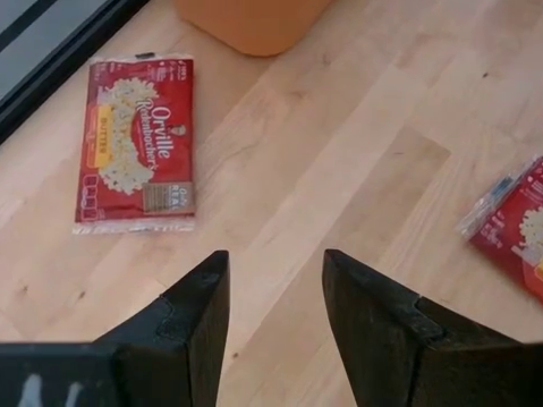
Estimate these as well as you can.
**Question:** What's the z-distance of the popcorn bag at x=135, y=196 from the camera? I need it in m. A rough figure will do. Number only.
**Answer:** 0.32

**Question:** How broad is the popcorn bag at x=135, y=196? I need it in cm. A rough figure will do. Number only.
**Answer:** 10

